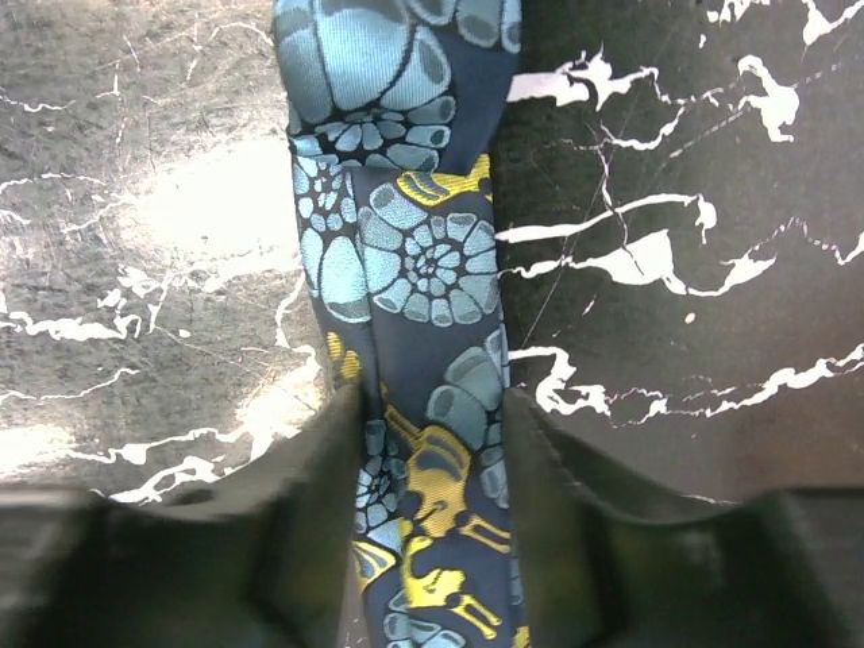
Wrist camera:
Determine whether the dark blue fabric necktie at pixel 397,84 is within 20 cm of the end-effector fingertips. Yes
